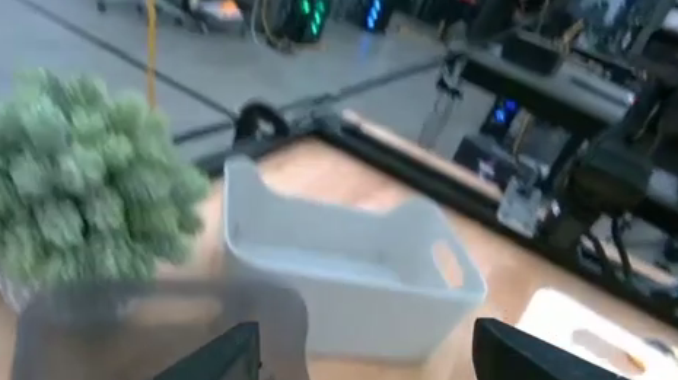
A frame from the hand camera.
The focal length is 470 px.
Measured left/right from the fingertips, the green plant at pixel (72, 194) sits thirteen centimetres to the left.
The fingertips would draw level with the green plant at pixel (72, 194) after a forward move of thirteen centimetres.
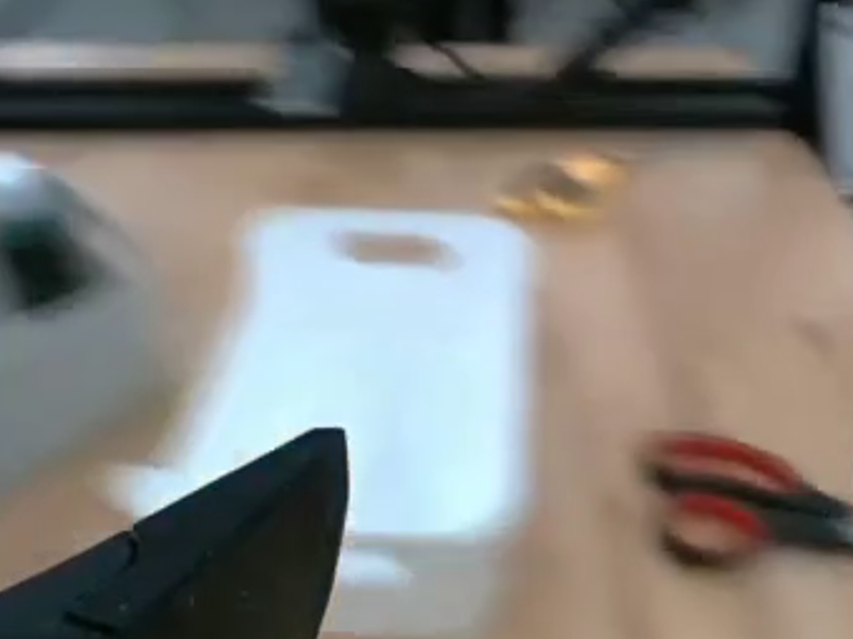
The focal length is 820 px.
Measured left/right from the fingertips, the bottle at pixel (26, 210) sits twenty-six centimetres to the left.
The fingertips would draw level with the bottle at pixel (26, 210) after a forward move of thirty centimetres.
